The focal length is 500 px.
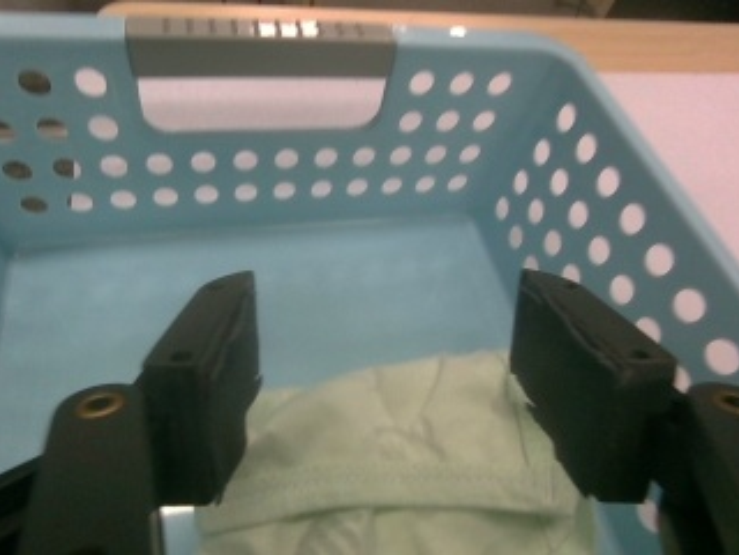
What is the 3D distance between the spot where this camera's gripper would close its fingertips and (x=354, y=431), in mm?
41

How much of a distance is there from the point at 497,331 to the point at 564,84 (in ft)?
0.307

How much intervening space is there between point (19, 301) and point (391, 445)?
0.448 feet

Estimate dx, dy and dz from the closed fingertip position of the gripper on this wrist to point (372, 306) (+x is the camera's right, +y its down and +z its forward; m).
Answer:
(-0.001, 0.004, 0.084)

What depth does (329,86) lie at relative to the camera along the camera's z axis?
0.271 m

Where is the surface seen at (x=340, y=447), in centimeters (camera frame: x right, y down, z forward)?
(-0.8, 4.5, 13.2)

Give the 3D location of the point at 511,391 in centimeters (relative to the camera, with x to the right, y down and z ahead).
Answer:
(4.0, 3.3, 14.6)

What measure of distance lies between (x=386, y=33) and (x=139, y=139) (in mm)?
86

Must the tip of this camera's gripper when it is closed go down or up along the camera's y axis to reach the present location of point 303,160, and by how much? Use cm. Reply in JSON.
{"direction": "up", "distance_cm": 5.1}

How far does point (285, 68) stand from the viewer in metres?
0.153

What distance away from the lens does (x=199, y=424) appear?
69mm

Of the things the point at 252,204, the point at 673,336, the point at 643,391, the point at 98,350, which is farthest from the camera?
the point at 252,204

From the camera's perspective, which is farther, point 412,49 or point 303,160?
point 303,160

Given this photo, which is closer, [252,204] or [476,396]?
[476,396]

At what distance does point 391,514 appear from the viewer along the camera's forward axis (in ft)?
0.429

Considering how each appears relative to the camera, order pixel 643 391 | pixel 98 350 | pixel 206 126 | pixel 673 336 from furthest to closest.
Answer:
1. pixel 206 126
2. pixel 98 350
3. pixel 673 336
4. pixel 643 391

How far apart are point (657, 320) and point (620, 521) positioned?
0.068 metres

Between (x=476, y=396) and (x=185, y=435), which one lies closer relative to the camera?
(x=185, y=435)

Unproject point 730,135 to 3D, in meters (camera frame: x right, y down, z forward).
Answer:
(0.230, -0.091, 0.333)

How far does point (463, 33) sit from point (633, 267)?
3.63 inches

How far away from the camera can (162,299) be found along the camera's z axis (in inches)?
7.06

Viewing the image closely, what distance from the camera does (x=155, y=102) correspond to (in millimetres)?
234

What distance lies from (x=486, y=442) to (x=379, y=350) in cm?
5.9

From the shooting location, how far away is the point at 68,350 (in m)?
0.162

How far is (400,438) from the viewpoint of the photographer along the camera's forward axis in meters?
0.139

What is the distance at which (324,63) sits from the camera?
0.511ft

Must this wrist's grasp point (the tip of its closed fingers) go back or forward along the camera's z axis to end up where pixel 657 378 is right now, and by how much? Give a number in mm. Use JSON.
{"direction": "back", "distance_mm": 48}
